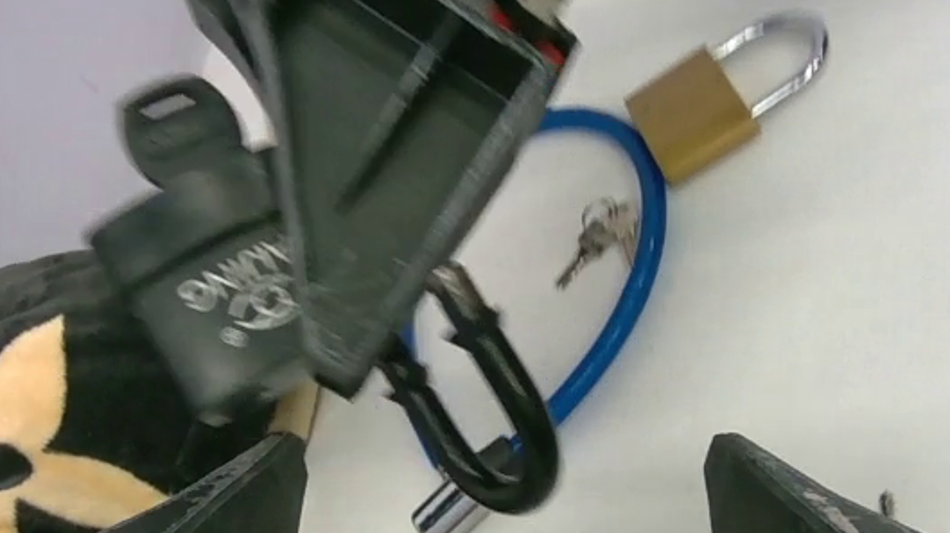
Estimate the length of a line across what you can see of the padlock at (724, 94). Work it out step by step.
Physical span ≈ 10.0 cm
Endpoints: (646, 143), (826, 31)
Span in the image = sqrt((826 - 646)^2 + (143 - 31)^2) = 212 px
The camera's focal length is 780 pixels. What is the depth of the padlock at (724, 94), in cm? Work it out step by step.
Depth = focal length * physical span / span in the image = 780 * 10.0 / 212 = 36.8 cm
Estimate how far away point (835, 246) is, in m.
0.335
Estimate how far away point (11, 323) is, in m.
0.410
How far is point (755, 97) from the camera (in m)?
0.389
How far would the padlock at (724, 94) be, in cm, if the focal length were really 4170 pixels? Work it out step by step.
Depth = focal length * physical span / span in the image = 4170 * 10.0 / 212 = 196.7 cm
